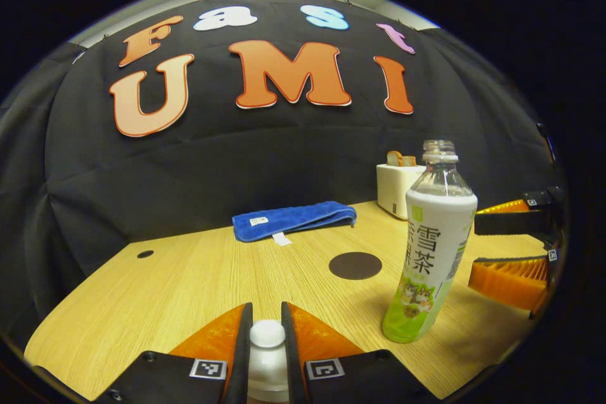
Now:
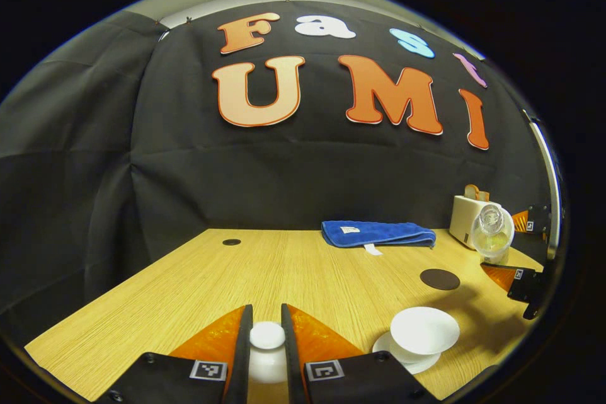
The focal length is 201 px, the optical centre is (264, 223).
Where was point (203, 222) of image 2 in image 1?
[123, 239]
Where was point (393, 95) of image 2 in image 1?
[289, 73]
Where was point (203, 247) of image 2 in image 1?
[119, 264]
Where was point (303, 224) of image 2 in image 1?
[216, 222]
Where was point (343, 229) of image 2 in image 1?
[251, 221]
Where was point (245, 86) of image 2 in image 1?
[138, 95]
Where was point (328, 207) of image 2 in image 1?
[237, 201]
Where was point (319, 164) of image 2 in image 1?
[214, 160]
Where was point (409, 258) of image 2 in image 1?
[323, 242]
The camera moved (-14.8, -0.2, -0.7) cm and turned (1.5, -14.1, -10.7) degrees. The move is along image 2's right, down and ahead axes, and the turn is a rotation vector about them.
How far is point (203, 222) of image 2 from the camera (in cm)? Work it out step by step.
Same point in image 1: (123, 239)
Lens distortion: too large to triangulate
Depth ~ 76.6 cm
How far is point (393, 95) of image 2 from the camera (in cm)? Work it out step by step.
Same point in image 1: (289, 73)
Lens distortion: too large to triangulate
Depth ~ 44.4 cm
